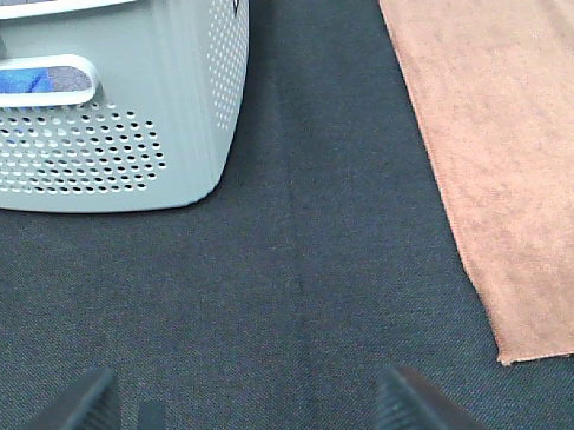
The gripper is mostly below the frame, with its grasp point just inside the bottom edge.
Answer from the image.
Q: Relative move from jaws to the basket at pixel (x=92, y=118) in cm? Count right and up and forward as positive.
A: (-9.4, +2.2, +28.6)
